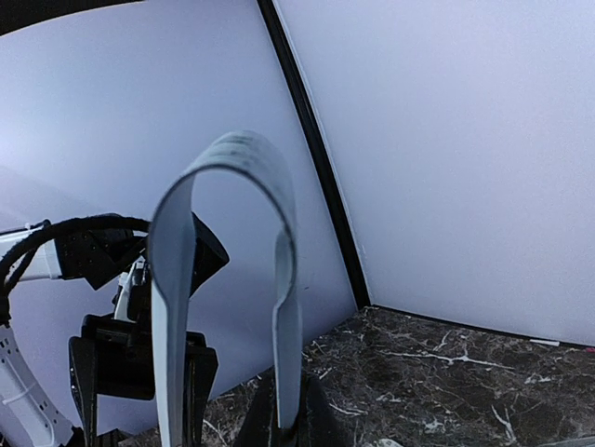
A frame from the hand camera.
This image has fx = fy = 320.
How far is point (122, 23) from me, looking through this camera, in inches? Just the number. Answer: 22
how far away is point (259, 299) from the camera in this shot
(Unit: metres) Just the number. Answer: 0.73
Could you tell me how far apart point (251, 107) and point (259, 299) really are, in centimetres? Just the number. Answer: 46
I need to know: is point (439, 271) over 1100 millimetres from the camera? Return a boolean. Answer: false
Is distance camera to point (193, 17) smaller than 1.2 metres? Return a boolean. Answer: true
